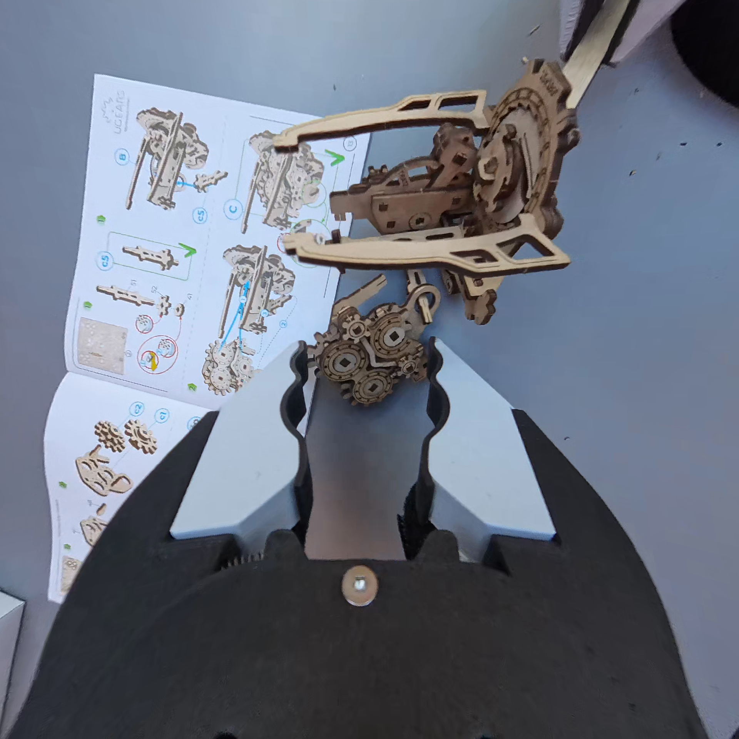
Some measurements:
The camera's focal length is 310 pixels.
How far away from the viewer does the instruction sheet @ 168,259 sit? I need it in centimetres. about 16.2 centimetres
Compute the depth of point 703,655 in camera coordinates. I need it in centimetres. about 15.8 centimetres
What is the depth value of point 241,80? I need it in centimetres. about 14.8 centimetres
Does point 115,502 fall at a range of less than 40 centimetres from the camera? yes
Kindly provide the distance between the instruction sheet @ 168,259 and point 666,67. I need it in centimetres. about 24.2 centimetres
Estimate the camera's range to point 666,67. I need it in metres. about 0.130 metres
